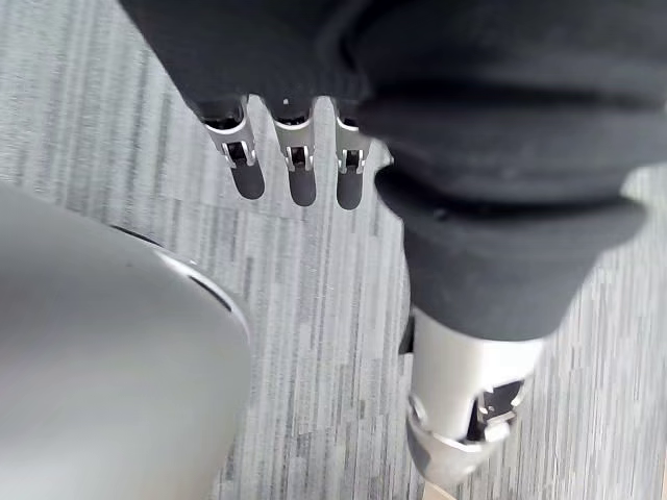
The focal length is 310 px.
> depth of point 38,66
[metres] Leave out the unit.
0.441
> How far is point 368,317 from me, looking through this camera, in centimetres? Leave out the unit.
79.5
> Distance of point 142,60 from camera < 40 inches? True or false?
True
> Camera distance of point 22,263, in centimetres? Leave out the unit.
11.3
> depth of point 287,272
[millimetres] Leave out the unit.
666
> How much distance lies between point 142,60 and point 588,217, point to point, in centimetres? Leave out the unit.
66.2
